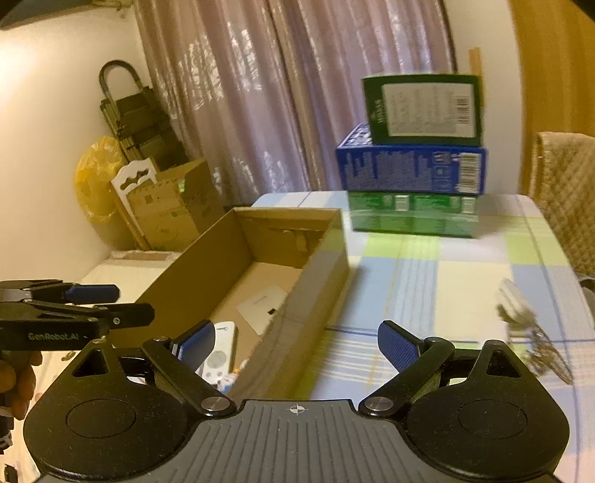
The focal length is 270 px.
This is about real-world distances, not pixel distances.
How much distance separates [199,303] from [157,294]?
9.3cm

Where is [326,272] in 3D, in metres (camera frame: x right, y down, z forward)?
(0.043, 0.021, 0.385)

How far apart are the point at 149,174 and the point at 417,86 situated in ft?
4.981

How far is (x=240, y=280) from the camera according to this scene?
1.771 ft

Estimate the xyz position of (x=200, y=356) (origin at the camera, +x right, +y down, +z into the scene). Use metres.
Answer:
(-0.040, 0.041, 0.107)

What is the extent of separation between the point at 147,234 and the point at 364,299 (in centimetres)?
129.1

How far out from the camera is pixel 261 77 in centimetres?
134.9

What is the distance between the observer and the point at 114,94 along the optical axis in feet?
4.452

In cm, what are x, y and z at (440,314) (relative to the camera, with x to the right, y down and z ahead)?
(21.6, 8.7, 37.1)

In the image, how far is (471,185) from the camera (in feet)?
1.360

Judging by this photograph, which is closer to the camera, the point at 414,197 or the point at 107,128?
the point at 414,197

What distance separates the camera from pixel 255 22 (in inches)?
44.60

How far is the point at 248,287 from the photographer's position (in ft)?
1.697

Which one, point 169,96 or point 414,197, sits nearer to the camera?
point 414,197

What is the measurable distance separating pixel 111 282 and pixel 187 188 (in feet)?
2.180

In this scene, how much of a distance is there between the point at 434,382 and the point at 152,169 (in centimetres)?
173.6

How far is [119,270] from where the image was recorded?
1306 mm

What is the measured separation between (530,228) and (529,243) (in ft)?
0.201

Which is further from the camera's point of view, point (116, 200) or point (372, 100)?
point (116, 200)

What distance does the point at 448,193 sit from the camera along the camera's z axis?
0.446 metres

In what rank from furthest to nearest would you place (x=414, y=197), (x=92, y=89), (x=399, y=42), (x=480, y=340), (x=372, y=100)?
1. (x=92, y=89)
2. (x=399, y=42)
3. (x=414, y=197)
4. (x=372, y=100)
5. (x=480, y=340)

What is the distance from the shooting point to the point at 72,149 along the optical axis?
3.815ft

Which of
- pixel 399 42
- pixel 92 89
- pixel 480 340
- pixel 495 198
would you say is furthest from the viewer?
pixel 92 89
